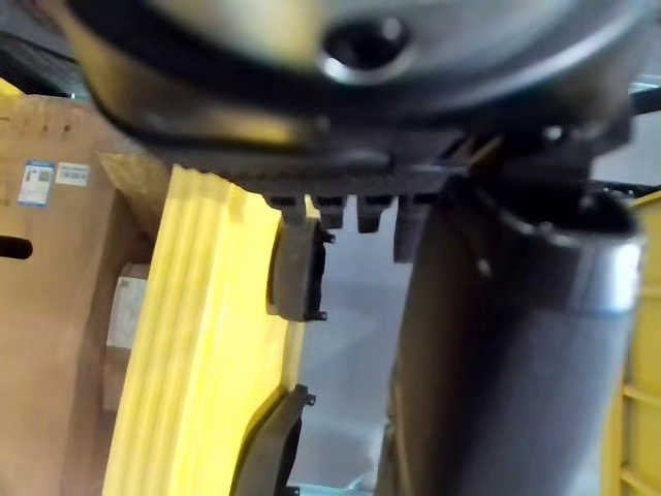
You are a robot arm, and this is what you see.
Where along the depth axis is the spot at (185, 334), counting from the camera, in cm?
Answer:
~21.6 cm.
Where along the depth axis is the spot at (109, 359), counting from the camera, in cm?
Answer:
~39.1 cm.
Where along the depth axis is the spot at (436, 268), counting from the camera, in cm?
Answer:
~5.5 cm.
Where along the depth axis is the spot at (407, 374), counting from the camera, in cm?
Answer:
~6.5 cm.
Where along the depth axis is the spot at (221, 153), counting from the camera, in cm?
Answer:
~5.4 cm.
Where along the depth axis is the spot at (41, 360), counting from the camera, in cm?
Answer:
~38.4 cm.
